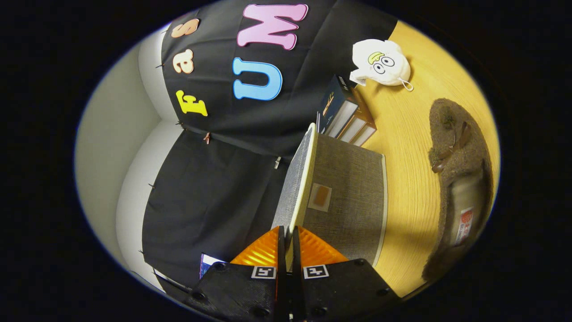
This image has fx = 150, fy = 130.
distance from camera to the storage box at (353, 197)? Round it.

~20 cm

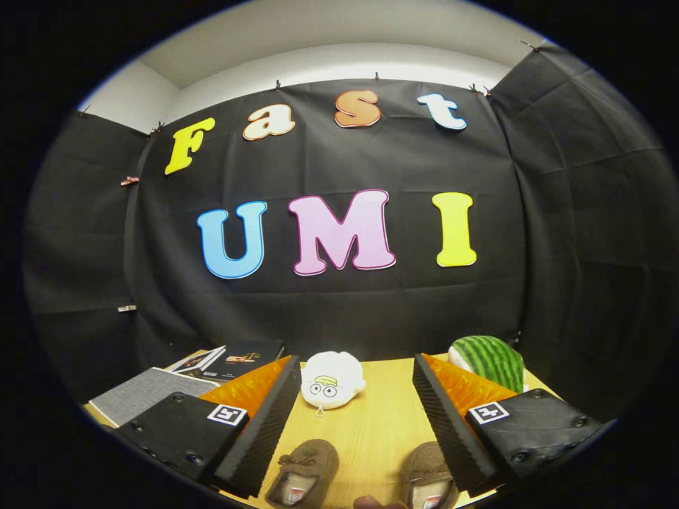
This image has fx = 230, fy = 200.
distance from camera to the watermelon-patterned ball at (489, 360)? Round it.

~32 cm

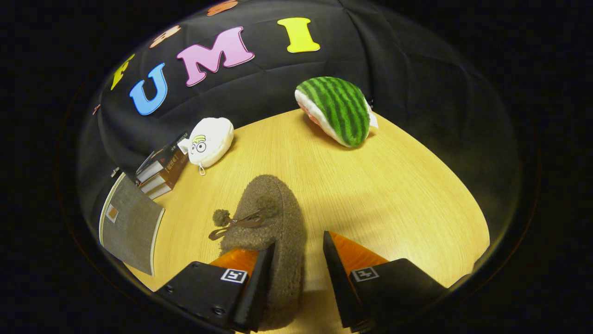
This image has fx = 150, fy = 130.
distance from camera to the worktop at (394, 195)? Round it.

~19 cm

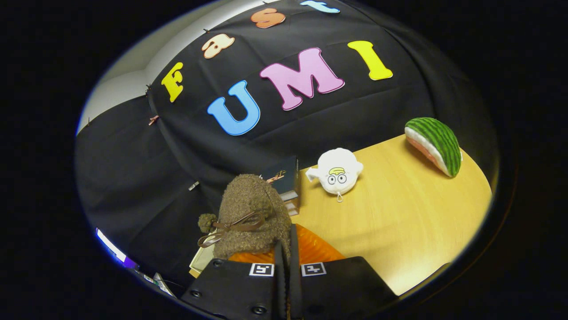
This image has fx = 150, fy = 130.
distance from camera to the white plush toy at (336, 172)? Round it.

~44 cm

